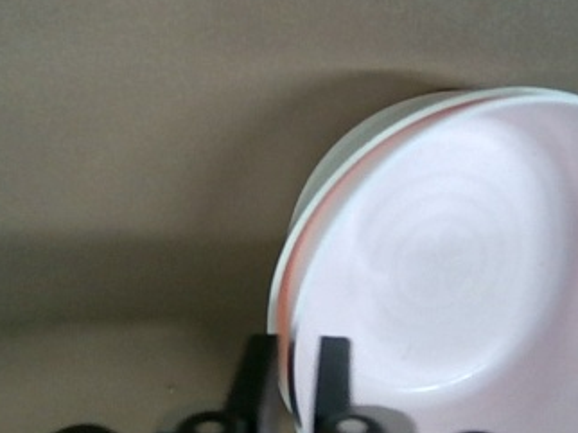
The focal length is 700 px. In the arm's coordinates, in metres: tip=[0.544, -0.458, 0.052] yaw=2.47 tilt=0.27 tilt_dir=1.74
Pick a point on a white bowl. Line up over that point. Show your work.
White bowl: at (501, 247)
Going straight down, the gripper lands at: (273, 305)
Gap right in the picture ≈ 0.068 m
Gap up in the picture ≈ 0.018 m
Picture right, in the arm's axes = (cos(yaw), sin(yaw)) = (cos(2.47), sin(2.47)) = (-0.783, 0.622)
Picture up, in the arm's axes = (-sin(yaw), cos(yaw)) = (-0.622, -0.783)
Move = gap right · picture right + gap up · picture up = 0.068 · (-0.783, 0.622) + 0.018 · (-0.622, -0.783) = (-0.064, 0.028) m
Goal = tip + move = (0.544, -0.458) + (-0.064, 0.028) = (0.480, -0.430) m
Distance to move = √((-0.064)² + 0.028²) = 0.070 m
Lined up to begin with (within 0.02 m)? 0.070 ≥ 0.02, so no
